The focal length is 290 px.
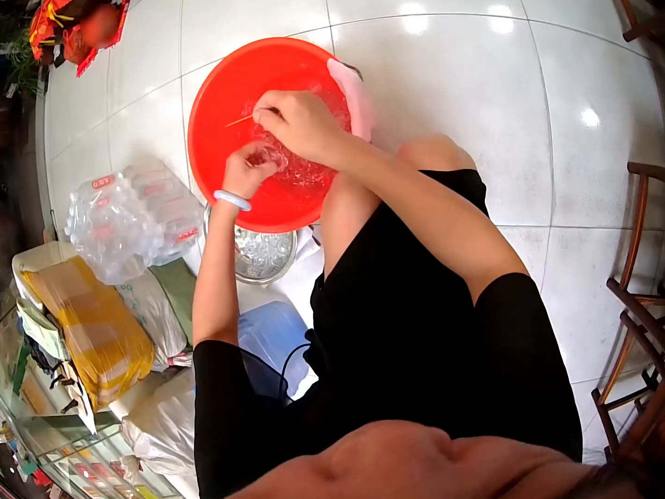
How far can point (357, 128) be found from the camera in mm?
405

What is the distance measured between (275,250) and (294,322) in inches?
8.99

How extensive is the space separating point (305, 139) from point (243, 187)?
16.3 cm

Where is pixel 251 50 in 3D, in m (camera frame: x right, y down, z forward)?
(-0.135, -0.351, 0.400)

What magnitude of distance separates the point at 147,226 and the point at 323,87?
63.4 cm

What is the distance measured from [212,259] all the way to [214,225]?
5.0cm

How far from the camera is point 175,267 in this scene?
987 millimetres

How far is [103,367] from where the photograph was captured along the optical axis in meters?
0.548

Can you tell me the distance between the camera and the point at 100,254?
578 millimetres

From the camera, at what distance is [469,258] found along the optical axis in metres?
0.281

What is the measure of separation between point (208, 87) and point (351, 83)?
285 mm

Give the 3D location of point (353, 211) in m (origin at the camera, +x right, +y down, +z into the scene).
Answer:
(0.026, -0.047, 0.350)

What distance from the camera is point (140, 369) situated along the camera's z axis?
0.712m

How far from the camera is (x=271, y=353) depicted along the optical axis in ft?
2.343

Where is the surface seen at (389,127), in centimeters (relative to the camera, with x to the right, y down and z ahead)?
(14.9, -30.5, 66.7)

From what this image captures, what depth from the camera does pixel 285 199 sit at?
624 millimetres

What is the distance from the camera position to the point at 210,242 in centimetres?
38.5

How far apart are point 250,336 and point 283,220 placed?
36.7cm
